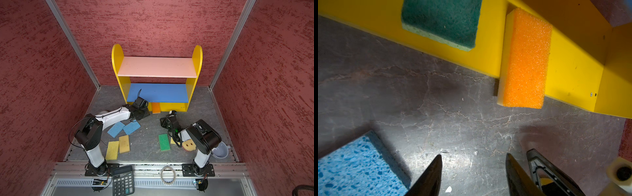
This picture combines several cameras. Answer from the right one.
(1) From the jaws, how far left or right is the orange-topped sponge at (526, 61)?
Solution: Right by 72 millimetres.
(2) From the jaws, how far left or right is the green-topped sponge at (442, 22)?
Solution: Left by 29 millimetres.
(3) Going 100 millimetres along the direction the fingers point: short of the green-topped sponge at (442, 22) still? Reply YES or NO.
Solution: NO.
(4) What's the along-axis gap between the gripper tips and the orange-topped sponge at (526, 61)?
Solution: ~91 millimetres.
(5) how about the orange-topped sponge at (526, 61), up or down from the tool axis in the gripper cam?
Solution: Up.
